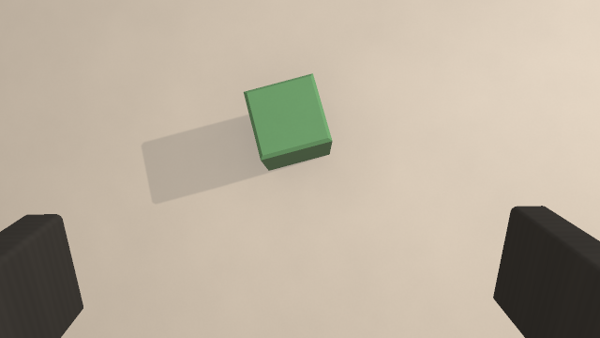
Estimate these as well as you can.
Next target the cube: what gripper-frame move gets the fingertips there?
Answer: 0.0 centimetres to the left, 1.8 centimetres up, 7.5 centimetres forward.
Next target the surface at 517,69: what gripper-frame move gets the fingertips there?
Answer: 11.7 centimetres to the right, 3.8 centimetres up, 11.2 centimetres forward.
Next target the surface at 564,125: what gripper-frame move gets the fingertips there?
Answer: 13.7 centimetres to the right, 1.2 centimetres up, 9.7 centimetres forward.
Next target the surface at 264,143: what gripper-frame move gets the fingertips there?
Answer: 1.0 centimetres to the left, 1.0 centimetres up, 7.1 centimetres forward.
